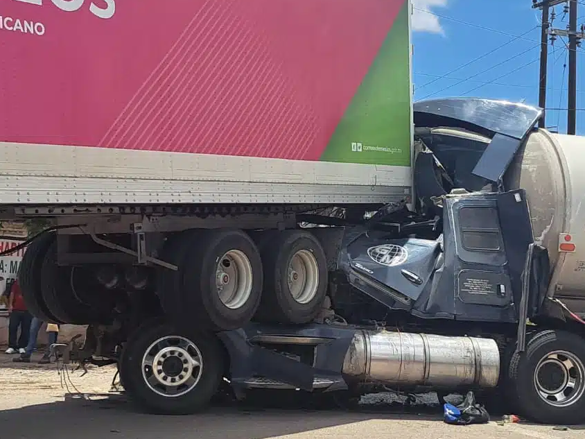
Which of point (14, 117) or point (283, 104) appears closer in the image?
point (14, 117)

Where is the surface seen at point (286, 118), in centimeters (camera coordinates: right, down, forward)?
(-6, -104, 1012)

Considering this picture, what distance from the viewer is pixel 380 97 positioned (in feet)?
37.8

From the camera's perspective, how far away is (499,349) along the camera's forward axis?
1074 centimetres

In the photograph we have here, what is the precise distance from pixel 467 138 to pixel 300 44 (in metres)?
2.81

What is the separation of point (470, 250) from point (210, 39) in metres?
3.80

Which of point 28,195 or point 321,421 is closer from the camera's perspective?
point 28,195

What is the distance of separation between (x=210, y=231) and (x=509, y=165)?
387cm

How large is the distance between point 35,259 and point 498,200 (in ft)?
17.1

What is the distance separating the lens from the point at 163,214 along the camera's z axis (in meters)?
9.34

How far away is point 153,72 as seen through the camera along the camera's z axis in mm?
8708

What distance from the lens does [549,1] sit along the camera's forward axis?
106ft

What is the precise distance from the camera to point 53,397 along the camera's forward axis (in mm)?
11851

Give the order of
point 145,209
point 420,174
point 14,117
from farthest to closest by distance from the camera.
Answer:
point 420,174 > point 145,209 > point 14,117

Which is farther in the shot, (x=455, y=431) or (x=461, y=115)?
(x=461, y=115)

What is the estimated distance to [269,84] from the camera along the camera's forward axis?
32.6 ft

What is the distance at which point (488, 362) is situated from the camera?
414 inches

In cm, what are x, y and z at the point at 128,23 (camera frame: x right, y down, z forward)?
(-142, -169, 850)

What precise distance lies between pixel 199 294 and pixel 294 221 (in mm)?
1881

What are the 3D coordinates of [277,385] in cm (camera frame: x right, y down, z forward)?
(-15, 168, 1000)

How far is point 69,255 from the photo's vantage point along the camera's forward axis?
1003 centimetres

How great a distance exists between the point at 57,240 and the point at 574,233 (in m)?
5.59

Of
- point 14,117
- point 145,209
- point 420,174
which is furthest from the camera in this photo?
point 420,174
